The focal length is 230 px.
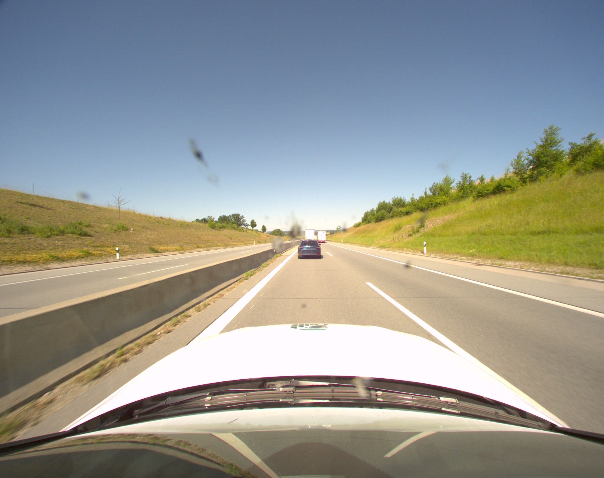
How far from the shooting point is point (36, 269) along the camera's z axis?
1375 cm

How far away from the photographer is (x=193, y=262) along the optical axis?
1683cm

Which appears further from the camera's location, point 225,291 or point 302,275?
point 302,275

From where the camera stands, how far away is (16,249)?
1563cm

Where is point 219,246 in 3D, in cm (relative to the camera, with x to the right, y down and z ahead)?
(-1776, 174, 4630)

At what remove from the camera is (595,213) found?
1172cm

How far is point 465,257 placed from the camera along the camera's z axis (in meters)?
15.4

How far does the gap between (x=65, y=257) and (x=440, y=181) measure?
5145 cm

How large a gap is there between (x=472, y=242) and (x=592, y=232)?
22.3 ft

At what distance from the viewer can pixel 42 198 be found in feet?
90.6

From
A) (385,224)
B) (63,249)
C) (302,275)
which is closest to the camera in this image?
(302,275)

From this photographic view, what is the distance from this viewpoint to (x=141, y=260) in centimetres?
1877

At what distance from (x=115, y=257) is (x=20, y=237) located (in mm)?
5864

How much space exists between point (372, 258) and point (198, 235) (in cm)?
4091

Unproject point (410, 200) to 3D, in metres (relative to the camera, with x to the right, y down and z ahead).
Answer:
(23.72, -8.39, 51.16)

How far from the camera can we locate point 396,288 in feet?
22.2

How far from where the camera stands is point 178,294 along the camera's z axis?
16.2ft

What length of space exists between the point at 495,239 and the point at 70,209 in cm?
4463

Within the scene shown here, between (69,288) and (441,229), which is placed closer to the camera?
(69,288)

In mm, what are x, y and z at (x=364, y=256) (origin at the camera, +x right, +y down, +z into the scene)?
(4726, 1541, 18367)

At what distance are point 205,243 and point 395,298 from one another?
145 feet

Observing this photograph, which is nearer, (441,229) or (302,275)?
(302,275)

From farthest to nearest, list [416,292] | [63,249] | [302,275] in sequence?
1. [63,249]
2. [302,275]
3. [416,292]
